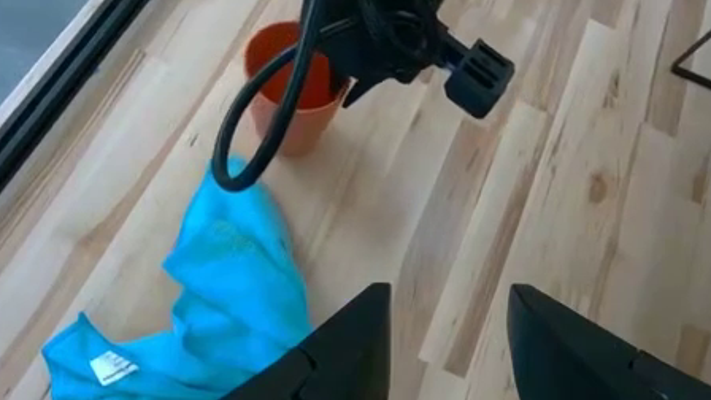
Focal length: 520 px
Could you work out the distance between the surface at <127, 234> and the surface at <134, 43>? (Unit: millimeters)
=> 183
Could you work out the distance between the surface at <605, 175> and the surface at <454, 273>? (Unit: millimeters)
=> 196
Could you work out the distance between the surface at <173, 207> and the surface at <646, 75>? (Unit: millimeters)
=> 513
